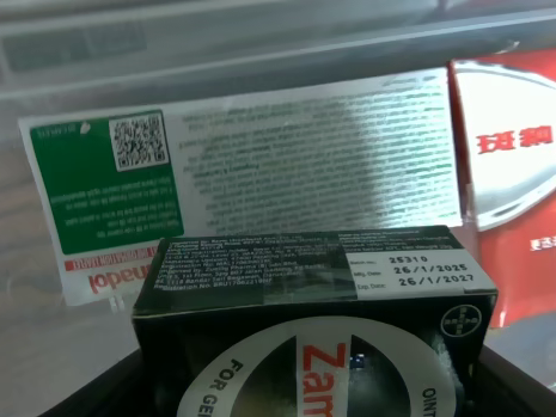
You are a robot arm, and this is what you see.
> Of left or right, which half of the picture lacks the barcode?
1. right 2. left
1
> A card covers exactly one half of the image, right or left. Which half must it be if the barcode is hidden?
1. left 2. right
1
